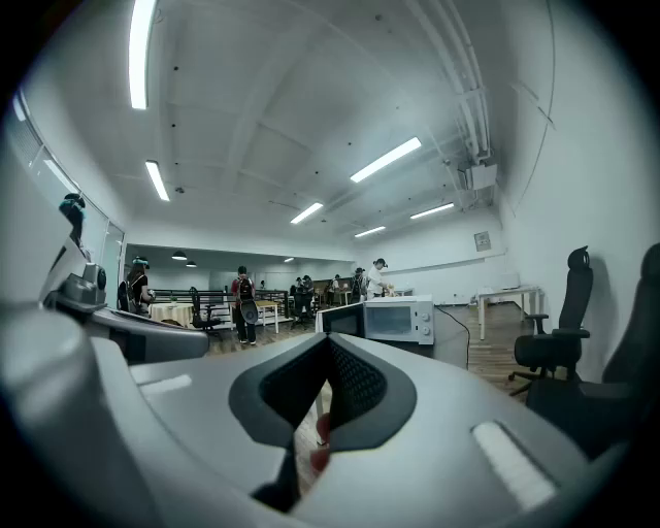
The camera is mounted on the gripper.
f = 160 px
How far from the point at (249, 235) is the microwave seen at (394, 319)? Reply in plain English.
I get 14.4 ft.
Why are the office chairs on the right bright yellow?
They're black, not yellow.
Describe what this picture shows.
A wide fisheye view past a gripper's dark jaws shows a large white-walled room with a microwave, office chairs, tables and several people in the background.
With the microwave seen at (394, 319) as zero, what's the depth of the point at (345, 241)? Reply in plain English.
The gap is 17.4 ft.
From where this photo was taken, how far away is the point at (352, 256)? Reply in plain English.
Close to 20.3 ft.
depth from camera for the point at (249, 235)
Reply in plain English.
The camera is 13.7 ft from the point at (249, 235).
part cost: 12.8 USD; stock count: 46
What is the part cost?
The part cost is 12.8 USD.
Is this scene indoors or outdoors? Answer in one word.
Indoors
